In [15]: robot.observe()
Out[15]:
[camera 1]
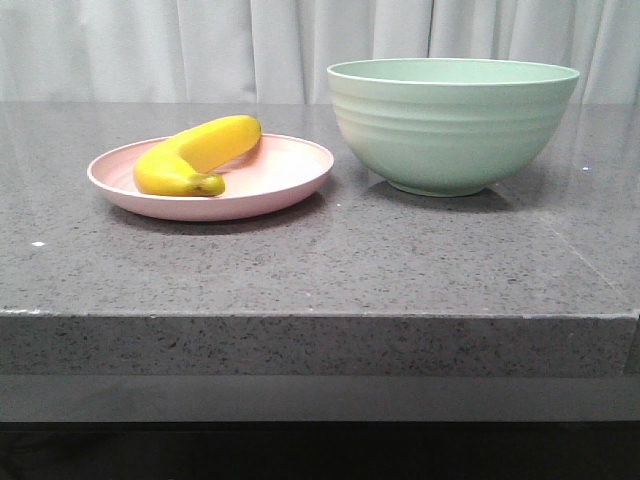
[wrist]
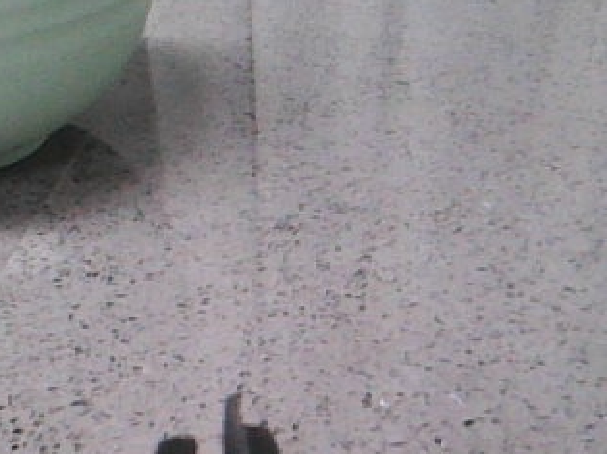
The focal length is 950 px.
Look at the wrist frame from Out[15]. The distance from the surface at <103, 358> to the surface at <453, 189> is 0.142 m.
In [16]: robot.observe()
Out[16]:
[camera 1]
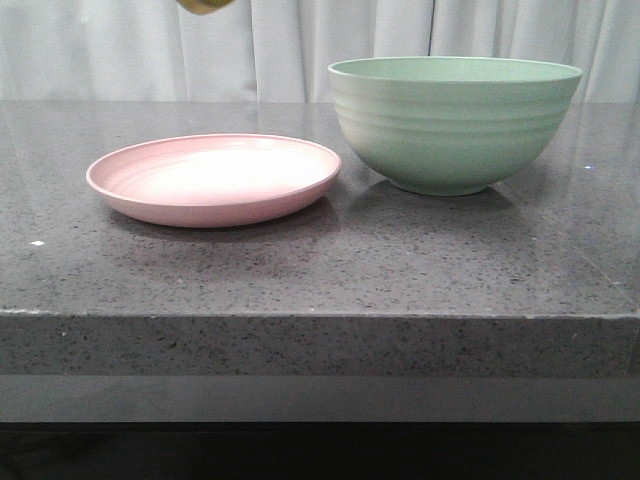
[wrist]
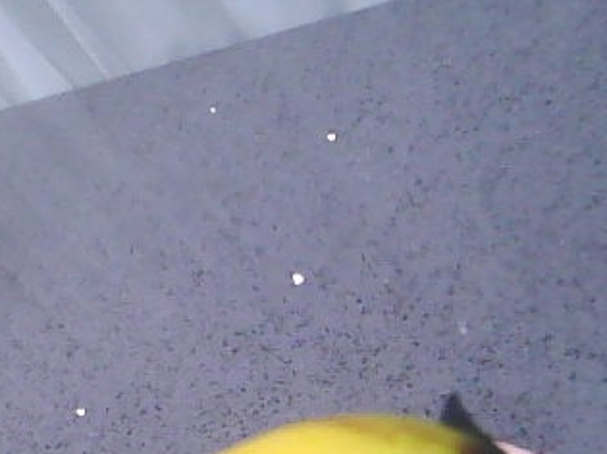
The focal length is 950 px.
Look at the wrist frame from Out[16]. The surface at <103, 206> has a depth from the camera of 0.697 m.
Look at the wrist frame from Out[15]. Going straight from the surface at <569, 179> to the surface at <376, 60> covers 0.135 m.
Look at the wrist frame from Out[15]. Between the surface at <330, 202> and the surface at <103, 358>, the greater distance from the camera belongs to the surface at <330, 202>.
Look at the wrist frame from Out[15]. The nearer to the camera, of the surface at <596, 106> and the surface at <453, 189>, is the surface at <453, 189>.
